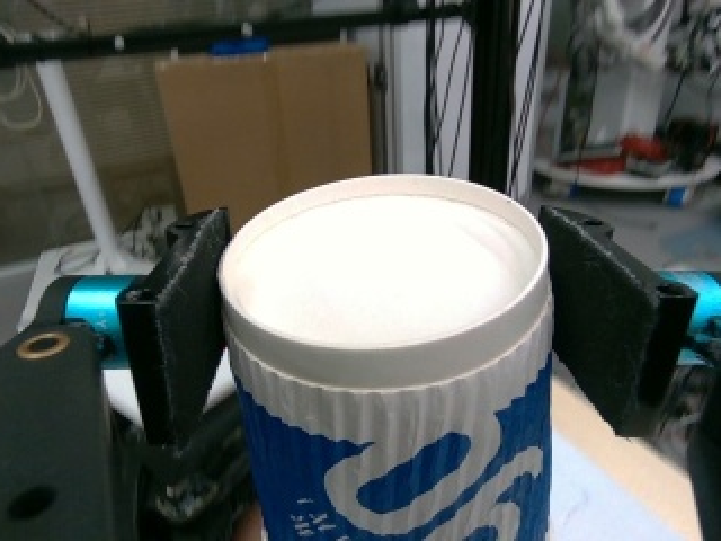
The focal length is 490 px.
Q1. Need depth of the surface at (629, 129) from the camera. (Unit: centimeters)
A1. 269

Q2. Need depth of the surface at (627, 231) from the camera. (Unit: centimeters)
A2. 231

Q3. Need depth of the surface at (575, 37) from the camera. (Unit: centimeters)
A3. 268

